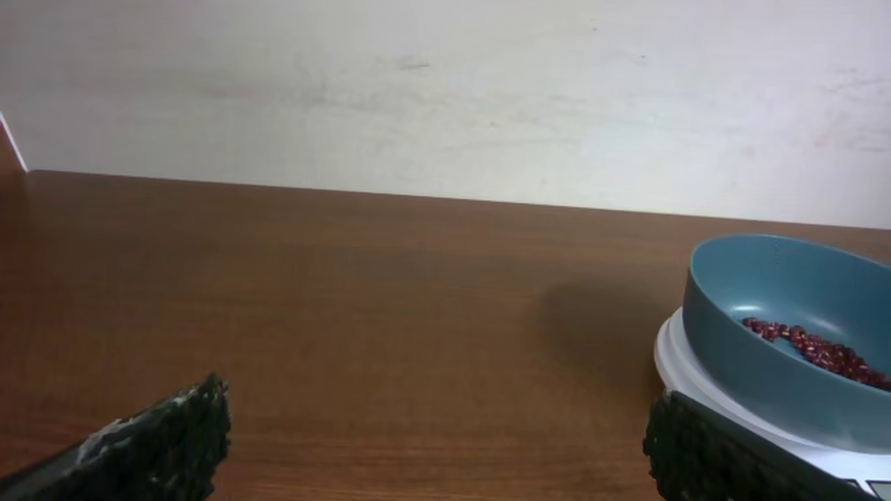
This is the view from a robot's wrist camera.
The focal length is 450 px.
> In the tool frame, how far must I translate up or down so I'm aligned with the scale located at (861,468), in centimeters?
16.1 cm down
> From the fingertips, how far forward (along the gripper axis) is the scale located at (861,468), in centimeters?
11.3 cm
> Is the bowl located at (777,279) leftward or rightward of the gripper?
right
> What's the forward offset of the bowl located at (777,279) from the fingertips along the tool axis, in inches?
9.4 in
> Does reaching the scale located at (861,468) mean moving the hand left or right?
right
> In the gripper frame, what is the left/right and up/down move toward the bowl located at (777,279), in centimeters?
26.2 cm right; 10.3 cm down
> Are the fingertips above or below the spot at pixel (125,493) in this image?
above
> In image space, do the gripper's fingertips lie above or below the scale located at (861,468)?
above
